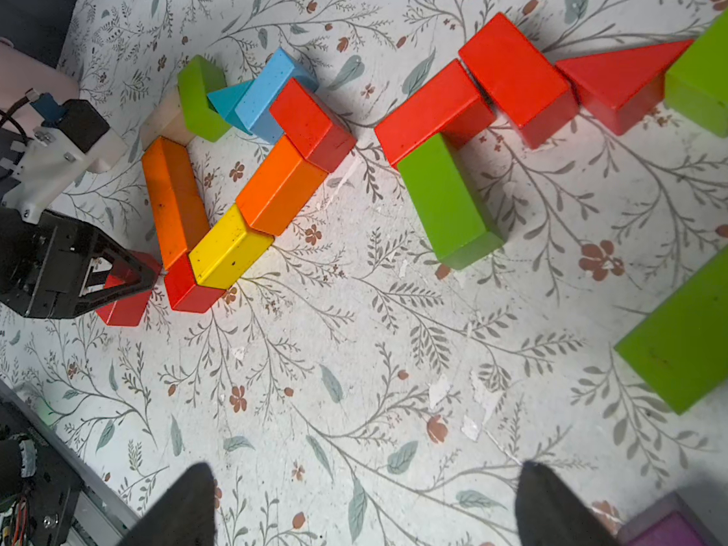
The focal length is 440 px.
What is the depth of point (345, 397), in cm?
26.7
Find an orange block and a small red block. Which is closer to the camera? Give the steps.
Orange block: pixel (284, 182), depth ≈ 29.1 cm
Small red block: pixel (618, 79), depth ≈ 19.3 cm
Comparison: 19.3 < 29.1
Answer: small red block
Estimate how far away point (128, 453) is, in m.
0.368
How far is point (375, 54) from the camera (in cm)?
30.9
